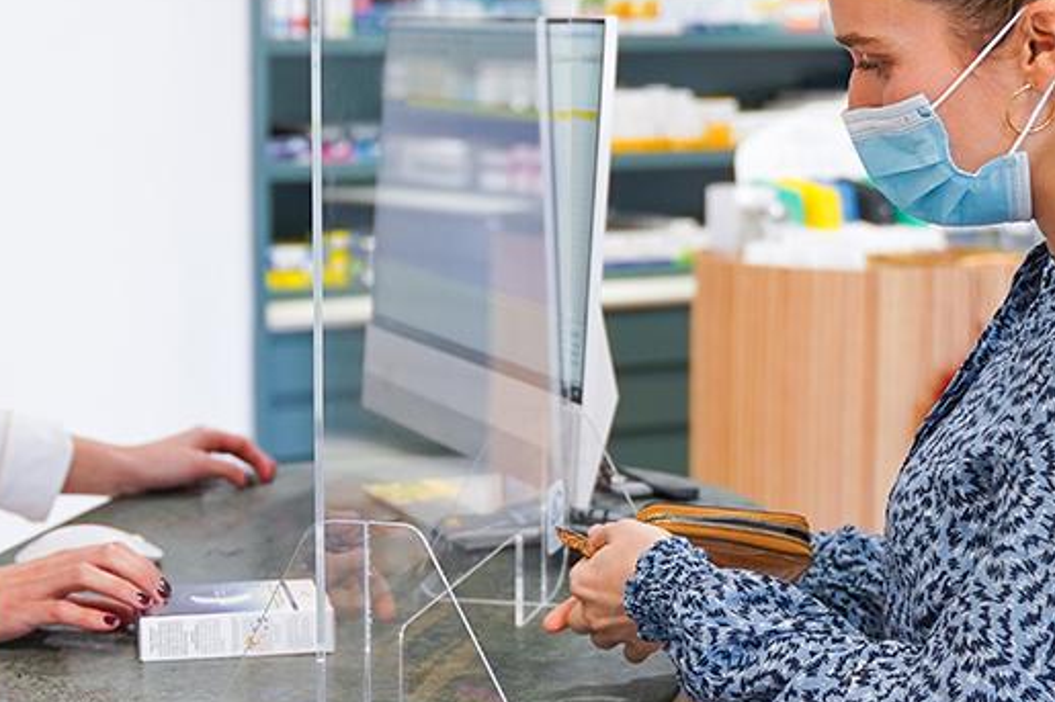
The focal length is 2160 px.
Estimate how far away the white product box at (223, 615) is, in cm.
213.7
